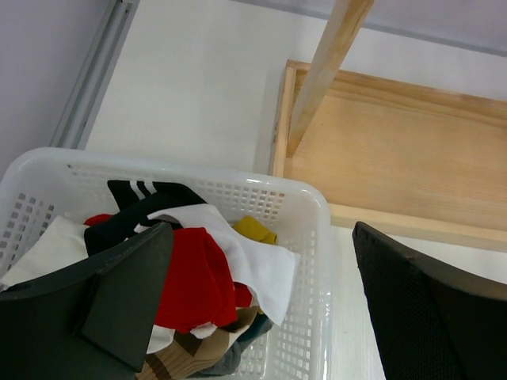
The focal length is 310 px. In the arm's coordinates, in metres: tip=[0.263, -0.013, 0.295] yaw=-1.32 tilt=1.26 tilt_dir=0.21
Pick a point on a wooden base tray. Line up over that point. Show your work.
Wooden base tray: at (405, 158)
Going straight down, the gripper lands at: (239, 274)
Error right in the picture ≈ 0.268 m
Error up in the picture ≈ 0.195 m
Picture right, in the arm's axes = (cos(yaw), sin(yaw)) = (cos(-1.32), sin(-1.32)) = (0.248, -0.969)
Picture up, in the arm's axes = (-sin(yaw), cos(yaw)) = (0.969, 0.248)
Move = error right × picture right + error up × picture up = 0.268 × (0.248, -0.969) + 0.195 × (0.969, 0.248) = (0.255, -0.211) m
Target = tip + move = (0.263, -0.013) + (0.255, -0.211) = (0.518, -0.224) m
Distance to move = √(0.255² + (-0.211)²) = 0.331 m
Lined up before the move (within 0.02 m)? 0.331 ≥ 0.02, so no
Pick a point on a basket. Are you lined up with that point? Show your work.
Basket: at (50, 182)
Going straight down, the gripper lands at: (239, 274)
Error right in the picture ≈ -0.216 m
Error up in the picture ≈ 0.101 m
Picture right, in the arm's axes = (cos(yaw), sin(yaw)) = (cos(-1.32), sin(-1.32)) = (0.248, -0.969)
Picture up, in the arm's axes = (-sin(yaw), cos(yaw)) = (0.969, 0.248)
Move = error right × picture right + error up × picture up = -0.216 × (0.248, -0.969) + 0.101 × (0.969, 0.248) = (0.044, 0.234) m
Target = tip + move = (0.263, -0.013) + (0.044, 0.234) = (0.307, 0.221) m
Distance to move = √(0.044² + 0.234²) = 0.238 m
Lined up (within 0.02 m)? 0.238 ≥ 0.02, so no
